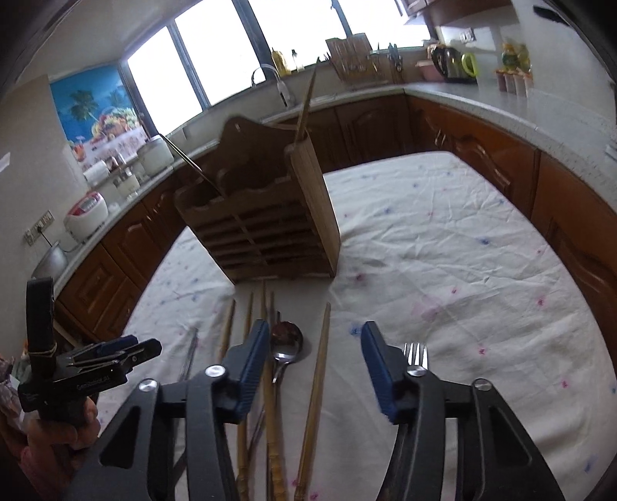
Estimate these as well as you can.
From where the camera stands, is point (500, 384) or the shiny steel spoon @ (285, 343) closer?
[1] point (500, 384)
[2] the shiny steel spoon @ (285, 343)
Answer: 1
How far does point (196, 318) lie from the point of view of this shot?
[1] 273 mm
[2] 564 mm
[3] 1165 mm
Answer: 1
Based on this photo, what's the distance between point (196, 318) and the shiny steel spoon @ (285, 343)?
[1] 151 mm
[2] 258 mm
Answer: 1
